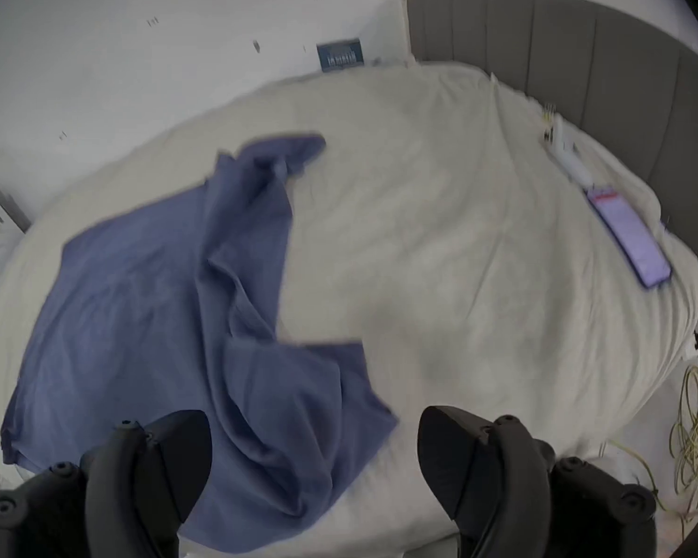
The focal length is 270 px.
which nearer pixel <524, 369> or pixel <265, 92> ... Pixel <524, 369>.
range pixel <524, 369> to pixel <420, 514> ... 5.2 inches.
3D dist pixel <188, 251> to pixel <265, 92> ... 29.1 inches.
pixel <420, 514> depth estimate ... 5.3 inches.
pixel <165, 162> camera range ... 19.4 inches.
depth of pixel <522, 301> ... 8.2 inches.
pixel <188, 251> distance from lens ... 11.1 inches.
pixel <522, 301> to pixel <165, 162> straight line ... 28.2 inches.
